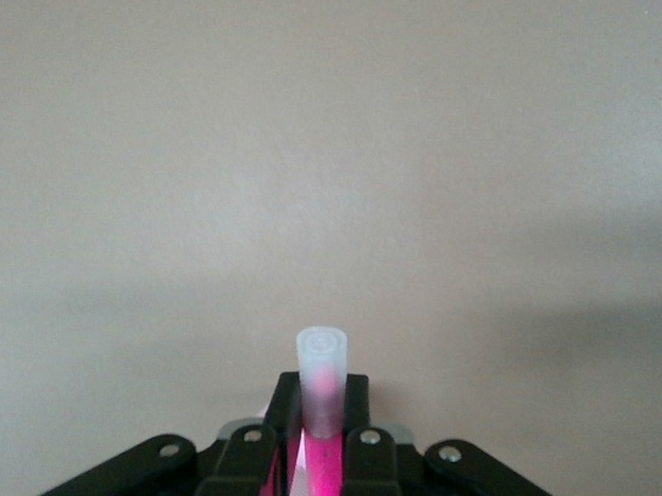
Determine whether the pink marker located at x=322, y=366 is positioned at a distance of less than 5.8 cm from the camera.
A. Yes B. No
B
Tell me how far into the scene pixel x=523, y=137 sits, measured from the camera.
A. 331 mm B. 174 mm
A
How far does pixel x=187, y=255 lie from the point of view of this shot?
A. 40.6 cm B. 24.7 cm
A
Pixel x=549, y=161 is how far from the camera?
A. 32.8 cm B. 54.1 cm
A
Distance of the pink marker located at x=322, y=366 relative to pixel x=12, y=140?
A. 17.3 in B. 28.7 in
A
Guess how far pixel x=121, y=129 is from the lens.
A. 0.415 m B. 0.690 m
A
